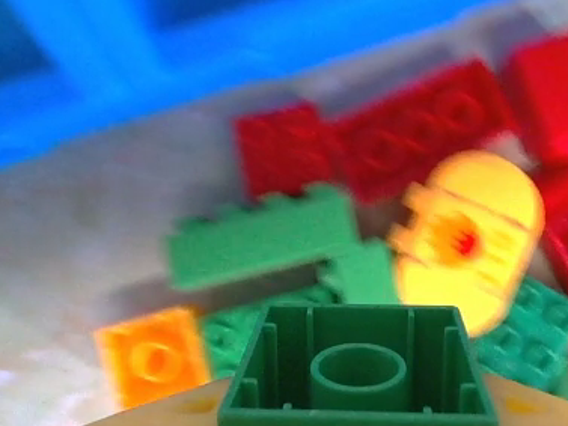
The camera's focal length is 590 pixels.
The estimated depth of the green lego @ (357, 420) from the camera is 7 centimeters.
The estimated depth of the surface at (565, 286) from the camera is 21 centimeters.
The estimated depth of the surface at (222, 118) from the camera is 24 centimeters.
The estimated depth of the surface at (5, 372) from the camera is 24 centimeters.
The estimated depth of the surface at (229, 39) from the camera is 18 centimeters.
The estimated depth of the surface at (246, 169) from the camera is 22 centimeters.
